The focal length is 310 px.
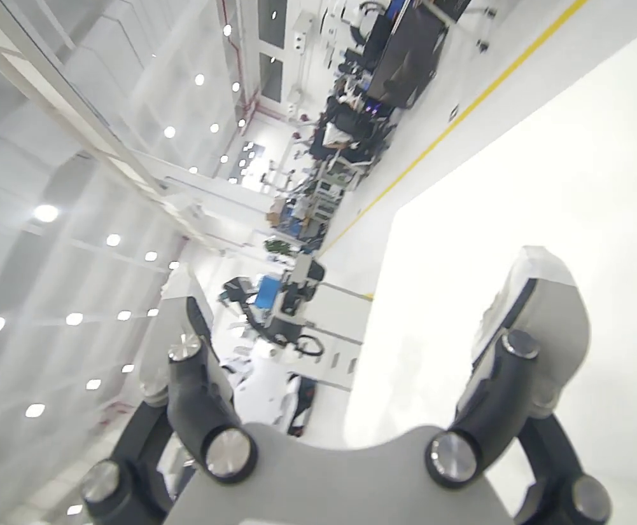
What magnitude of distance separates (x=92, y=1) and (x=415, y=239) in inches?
211.36

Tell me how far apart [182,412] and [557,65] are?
2.354 metres

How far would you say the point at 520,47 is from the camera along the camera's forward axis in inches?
78.56

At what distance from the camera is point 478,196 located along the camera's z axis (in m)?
0.491

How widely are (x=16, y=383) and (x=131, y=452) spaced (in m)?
6.780

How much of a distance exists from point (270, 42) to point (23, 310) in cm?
684.7

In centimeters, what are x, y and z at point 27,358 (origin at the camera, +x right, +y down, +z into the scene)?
(-452.5, 149.5, 474.9)

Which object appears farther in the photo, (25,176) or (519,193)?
(25,176)

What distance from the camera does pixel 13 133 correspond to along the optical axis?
3.466 metres

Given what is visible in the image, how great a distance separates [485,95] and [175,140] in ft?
19.358

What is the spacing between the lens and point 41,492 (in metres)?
5.594

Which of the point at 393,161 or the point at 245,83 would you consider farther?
the point at 245,83

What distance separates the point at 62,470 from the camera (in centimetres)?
601.5

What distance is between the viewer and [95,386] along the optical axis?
21.514 ft

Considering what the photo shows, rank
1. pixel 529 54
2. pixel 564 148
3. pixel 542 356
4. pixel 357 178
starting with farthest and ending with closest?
1. pixel 357 178
2. pixel 529 54
3. pixel 564 148
4. pixel 542 356

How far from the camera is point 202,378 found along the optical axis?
0.306 feet

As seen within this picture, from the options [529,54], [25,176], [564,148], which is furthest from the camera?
[25,176]

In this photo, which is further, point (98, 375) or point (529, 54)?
point (98, 375)

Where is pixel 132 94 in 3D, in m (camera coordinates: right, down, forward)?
(-2.848, -2.598, 4.572)

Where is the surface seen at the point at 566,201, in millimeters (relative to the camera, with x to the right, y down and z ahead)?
(278, -69, 317)

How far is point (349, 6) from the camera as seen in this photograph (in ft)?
15.812

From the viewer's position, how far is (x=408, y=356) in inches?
22.08

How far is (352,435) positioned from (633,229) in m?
0.631
